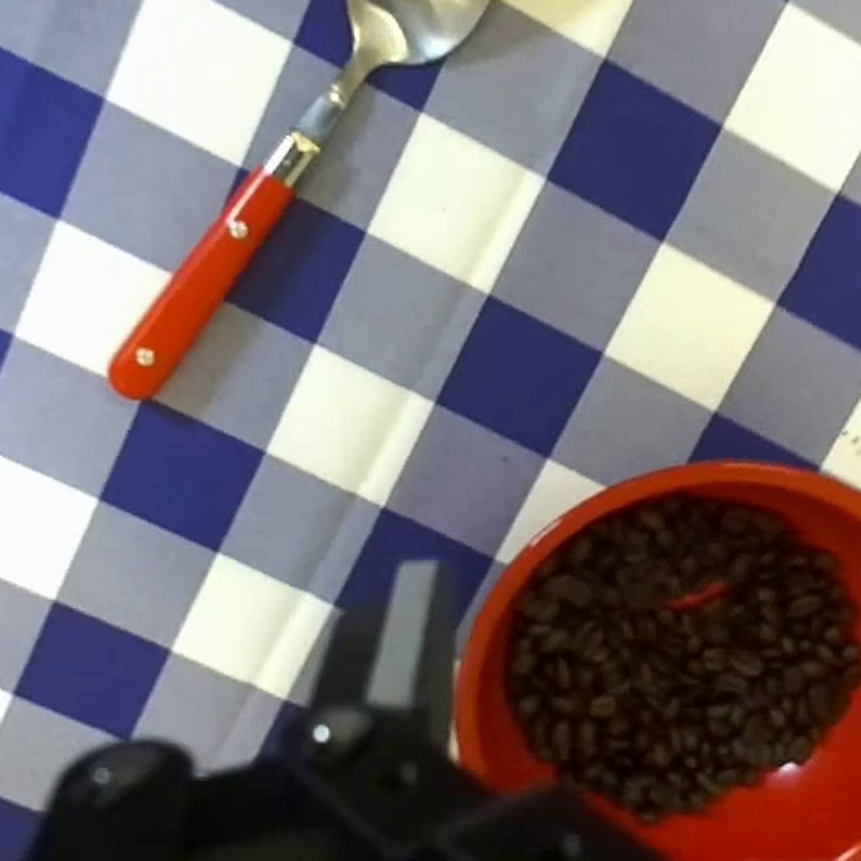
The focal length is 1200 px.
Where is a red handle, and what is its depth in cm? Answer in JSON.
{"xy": [154, 348], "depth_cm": 38.1}
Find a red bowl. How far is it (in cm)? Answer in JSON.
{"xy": [830, 809], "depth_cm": 40.2}
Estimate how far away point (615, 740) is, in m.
0.419
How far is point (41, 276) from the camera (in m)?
0.380
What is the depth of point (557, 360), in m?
0.399
